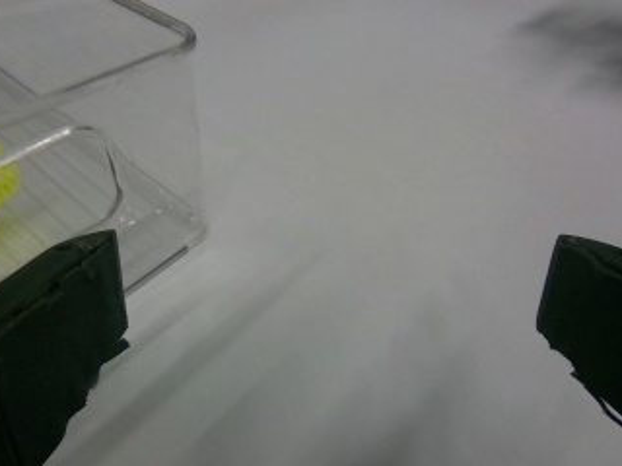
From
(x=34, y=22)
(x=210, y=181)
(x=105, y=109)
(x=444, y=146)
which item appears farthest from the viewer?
(x=34, y=22)

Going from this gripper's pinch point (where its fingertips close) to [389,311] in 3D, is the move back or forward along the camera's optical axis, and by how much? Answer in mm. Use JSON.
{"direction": "forward", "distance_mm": 41}

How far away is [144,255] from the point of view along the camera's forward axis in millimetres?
158

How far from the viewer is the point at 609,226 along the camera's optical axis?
0.652ft

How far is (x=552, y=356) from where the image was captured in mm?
150

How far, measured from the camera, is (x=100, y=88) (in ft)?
0.309

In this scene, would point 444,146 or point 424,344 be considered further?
point 444,146

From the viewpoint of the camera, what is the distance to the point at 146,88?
10.4 cm

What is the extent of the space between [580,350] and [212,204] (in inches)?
5.55

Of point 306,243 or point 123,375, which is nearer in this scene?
point 123,375

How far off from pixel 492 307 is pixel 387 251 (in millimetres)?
44

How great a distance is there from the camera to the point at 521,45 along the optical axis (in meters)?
0.329

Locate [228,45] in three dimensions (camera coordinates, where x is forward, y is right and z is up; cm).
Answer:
(28.1, -5.6, 12.6)

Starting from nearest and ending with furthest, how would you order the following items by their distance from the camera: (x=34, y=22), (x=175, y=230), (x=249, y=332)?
(x=249, y=332)
(x=175, y=230)
(x=34, y=22)

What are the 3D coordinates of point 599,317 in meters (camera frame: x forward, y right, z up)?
(0.076, 0.051, -0.015)

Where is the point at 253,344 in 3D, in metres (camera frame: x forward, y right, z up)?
(0.140, -0.019, -0.037)

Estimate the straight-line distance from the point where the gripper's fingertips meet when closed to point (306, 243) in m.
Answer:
0.059

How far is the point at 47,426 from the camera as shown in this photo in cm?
6.3

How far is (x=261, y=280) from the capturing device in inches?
6.20

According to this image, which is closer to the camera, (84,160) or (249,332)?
(249,332)

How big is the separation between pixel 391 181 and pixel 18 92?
0.675 ft

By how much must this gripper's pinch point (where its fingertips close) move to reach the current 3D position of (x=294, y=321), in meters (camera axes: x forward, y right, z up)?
(0.034, -0.010, -0.023)

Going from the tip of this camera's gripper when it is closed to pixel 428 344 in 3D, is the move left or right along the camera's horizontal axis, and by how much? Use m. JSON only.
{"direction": "right", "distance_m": 0.036}

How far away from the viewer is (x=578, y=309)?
8.0cm

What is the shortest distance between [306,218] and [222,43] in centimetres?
16.7

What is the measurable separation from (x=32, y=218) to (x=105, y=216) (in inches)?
1.15

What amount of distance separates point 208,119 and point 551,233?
0.175m
